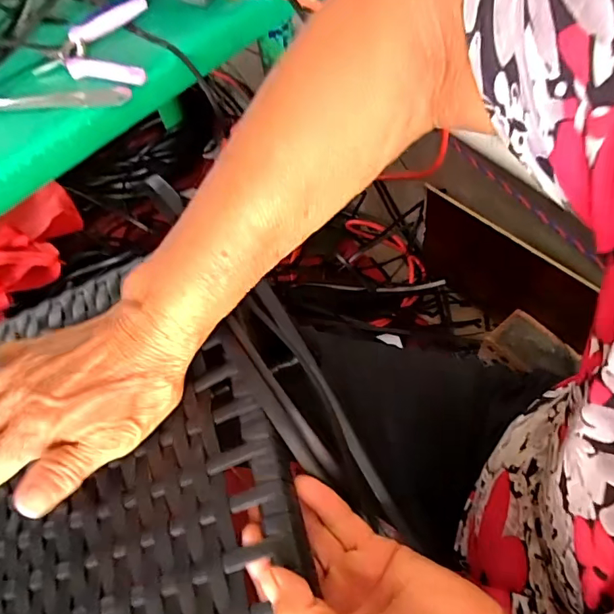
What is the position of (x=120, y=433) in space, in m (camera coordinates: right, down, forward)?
(-0.097, 0.070, 0.252)

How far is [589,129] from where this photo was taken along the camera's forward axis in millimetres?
186

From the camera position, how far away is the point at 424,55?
23.7 cm

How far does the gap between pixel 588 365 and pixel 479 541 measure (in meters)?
0.167

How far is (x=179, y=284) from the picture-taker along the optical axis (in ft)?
0.848

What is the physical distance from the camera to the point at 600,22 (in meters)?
0.167

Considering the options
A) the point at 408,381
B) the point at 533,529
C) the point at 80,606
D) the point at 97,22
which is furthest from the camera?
the point at 97,22

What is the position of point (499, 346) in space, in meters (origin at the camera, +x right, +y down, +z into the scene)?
(0.343, 0.074, 0.796)

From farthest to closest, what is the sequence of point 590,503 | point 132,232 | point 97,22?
1. point 132,232
2. point 97,22
3. point 590,503

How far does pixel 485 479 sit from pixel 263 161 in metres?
0.272

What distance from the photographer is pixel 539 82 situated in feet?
0.639

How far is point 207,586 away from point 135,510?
62 millimetres

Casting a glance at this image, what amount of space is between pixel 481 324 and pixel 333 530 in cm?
77.3

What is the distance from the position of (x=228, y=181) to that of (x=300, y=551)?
0.612 ft

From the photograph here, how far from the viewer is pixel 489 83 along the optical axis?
215 millimetres

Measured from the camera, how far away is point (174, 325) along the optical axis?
0.259 metres

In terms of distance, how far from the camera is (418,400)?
47.7 cm

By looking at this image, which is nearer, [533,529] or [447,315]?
[533,529]

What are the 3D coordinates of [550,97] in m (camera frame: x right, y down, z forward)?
(0.097, -0.079, 0.195)

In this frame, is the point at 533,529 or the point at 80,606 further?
the point at 533,529

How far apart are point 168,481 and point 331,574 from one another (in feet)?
0.336

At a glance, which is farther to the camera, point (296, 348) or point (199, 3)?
point (199, 3)

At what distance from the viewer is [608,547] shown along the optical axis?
0.190m
